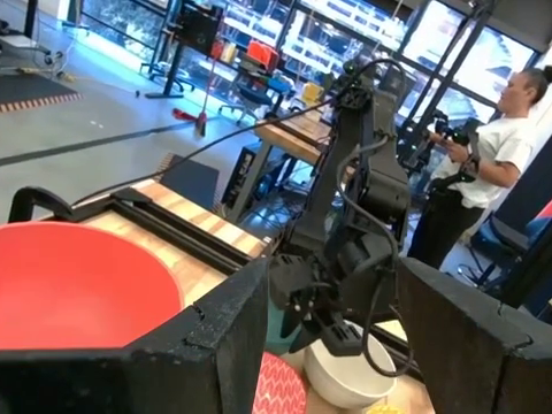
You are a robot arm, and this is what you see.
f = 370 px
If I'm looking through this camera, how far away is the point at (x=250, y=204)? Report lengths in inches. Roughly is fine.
95 inches.
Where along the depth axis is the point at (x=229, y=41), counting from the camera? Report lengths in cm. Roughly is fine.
439 centimetres.
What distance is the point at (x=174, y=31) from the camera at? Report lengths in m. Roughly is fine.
4.32 metres.
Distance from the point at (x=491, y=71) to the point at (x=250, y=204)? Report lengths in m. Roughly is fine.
3.87 metres.
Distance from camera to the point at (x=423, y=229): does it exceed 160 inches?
No.
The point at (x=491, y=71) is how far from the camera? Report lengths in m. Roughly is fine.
4.44 metres.
